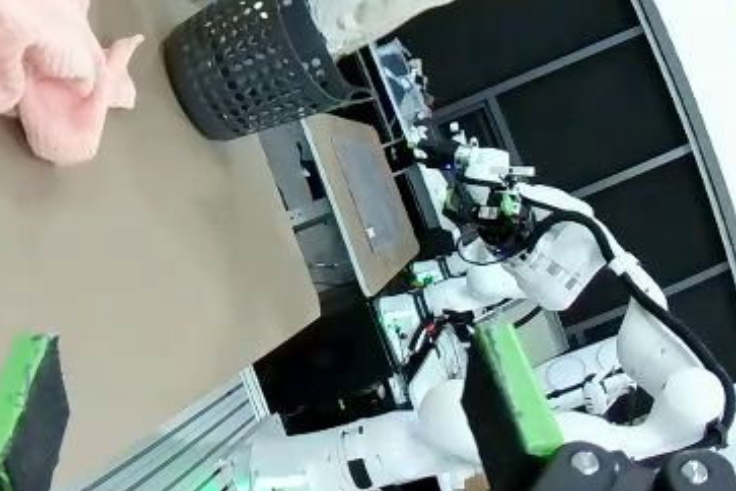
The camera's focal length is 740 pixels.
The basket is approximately 227 millimetres in width.
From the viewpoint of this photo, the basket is 1001 millimetres away.
